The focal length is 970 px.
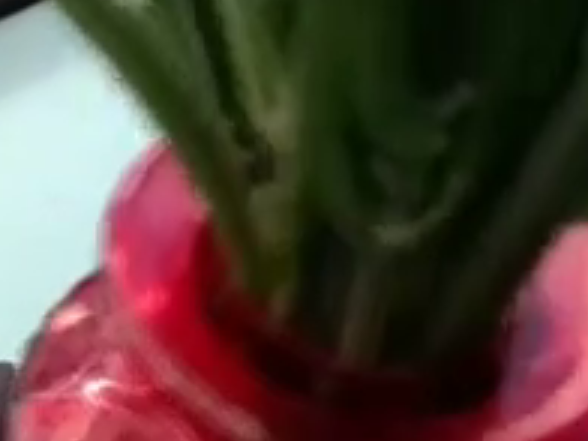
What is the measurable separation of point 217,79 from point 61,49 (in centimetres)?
26.6

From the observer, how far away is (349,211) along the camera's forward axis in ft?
0.208

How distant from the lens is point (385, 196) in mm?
64

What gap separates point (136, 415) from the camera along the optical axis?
75 mm

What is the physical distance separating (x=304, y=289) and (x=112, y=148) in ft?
0.709

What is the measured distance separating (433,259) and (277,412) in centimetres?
1.6

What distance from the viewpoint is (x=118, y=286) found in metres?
0.074

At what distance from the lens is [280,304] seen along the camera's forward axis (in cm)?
7.1

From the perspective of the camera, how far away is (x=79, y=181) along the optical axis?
10.38 inches

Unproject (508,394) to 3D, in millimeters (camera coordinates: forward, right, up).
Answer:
(73, 15, -13)

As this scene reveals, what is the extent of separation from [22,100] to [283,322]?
0.779 feet

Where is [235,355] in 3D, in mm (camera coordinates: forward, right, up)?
(71, -4, -10)

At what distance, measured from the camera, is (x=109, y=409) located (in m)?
0.076

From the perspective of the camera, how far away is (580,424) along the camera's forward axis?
7.2cm

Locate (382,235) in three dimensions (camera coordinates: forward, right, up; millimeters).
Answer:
(64, 6, -1)

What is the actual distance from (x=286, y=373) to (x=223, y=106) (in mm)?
21

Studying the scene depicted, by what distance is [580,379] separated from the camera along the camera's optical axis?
0.243 ft
